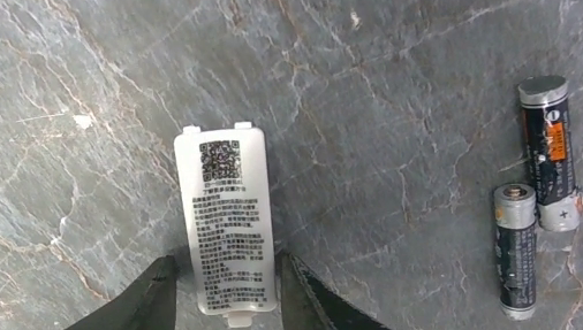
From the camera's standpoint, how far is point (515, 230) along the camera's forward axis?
141 mm

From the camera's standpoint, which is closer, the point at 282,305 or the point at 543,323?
the point at 282,305

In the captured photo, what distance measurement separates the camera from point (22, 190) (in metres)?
0.134

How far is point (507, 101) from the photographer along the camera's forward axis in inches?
5.35

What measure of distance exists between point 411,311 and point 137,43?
11.5cm

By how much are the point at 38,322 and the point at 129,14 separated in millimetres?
105

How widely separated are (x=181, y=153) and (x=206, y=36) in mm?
31

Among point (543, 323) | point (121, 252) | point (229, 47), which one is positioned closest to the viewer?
point (229, 47)

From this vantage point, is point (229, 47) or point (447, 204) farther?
point (447, 204)

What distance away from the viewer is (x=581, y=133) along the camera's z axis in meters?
0.141

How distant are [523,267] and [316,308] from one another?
78 millimetres

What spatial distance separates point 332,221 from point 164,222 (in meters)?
0.049

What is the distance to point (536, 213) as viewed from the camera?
0.145m

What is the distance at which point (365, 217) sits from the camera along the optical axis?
5.76 inches

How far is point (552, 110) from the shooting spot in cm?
12.7

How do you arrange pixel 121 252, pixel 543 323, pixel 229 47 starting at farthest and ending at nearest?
1. pixel 543 323
2. pixel 121 252
3. pixel 229 47

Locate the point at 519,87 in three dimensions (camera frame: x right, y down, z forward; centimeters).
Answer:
(5.6, -1.9, 13.2)

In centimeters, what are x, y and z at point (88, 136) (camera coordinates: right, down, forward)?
(-5.5, -0.8, 13.0)

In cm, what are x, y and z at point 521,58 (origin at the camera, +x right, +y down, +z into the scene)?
(5.6, -2.6, 13.2)

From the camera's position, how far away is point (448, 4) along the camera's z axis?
0.125 meters

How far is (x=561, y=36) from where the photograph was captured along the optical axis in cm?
13.0

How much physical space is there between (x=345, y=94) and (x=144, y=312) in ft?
0.241

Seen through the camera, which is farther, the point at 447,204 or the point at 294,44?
the point at 447,204
